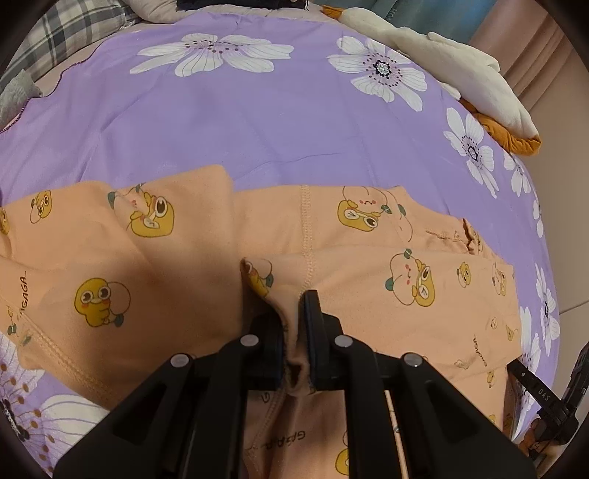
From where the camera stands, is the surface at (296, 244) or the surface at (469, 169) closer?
Should be the surface at (296, 244).
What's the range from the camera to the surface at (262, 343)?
I'd say 0.076m.
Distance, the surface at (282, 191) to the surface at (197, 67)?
Looks like 0.216m.
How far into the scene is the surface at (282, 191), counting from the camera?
The depth is 0.140m.
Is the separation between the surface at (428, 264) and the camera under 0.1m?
No
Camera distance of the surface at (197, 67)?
Roughly 0.194m.
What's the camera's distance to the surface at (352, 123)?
Depth: 0.225m.
